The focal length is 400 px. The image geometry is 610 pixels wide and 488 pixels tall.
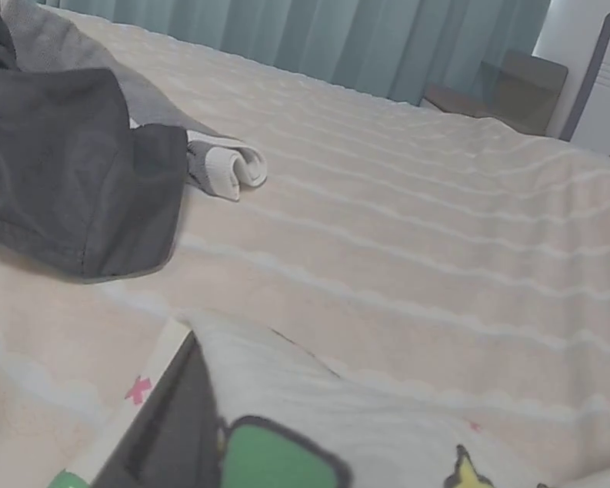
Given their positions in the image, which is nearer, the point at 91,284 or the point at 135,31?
the point at 91,284

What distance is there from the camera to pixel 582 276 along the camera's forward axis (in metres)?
0.424

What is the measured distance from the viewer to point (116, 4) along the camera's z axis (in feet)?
3.362

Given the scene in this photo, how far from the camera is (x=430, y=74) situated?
4.498ft

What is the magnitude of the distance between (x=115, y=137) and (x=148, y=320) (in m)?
0.121

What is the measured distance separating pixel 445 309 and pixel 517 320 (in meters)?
0.071

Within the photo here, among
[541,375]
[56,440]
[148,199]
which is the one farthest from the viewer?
[541,375]

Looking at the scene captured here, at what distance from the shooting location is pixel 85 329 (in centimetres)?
19.8

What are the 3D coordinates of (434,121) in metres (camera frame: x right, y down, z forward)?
(0.310, -0.270, 0.901)

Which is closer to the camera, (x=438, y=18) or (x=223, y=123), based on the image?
(x=223, y=123)

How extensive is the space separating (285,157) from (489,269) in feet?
0.855

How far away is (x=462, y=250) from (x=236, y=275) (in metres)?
0.252

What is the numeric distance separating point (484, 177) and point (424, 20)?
88.5cm

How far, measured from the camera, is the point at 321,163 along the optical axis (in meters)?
0.503

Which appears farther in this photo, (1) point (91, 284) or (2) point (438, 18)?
(2) point (438, 18)

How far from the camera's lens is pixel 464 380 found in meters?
0.265

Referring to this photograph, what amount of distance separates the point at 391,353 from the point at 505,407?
8.3cm

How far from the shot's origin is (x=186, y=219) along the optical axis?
0.314 metres

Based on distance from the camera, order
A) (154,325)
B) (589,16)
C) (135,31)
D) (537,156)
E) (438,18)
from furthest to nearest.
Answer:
1. (438,18)
2. (589,16)
3. (135,31)
4. (537,156)
5. (154,325)

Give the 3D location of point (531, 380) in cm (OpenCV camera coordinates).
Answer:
(16.1, 10.4, 27.9)

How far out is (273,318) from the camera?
26.0 centimetres

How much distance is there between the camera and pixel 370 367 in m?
0.252

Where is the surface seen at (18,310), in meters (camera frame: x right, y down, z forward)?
(-0.150, 0.045, 0.186)
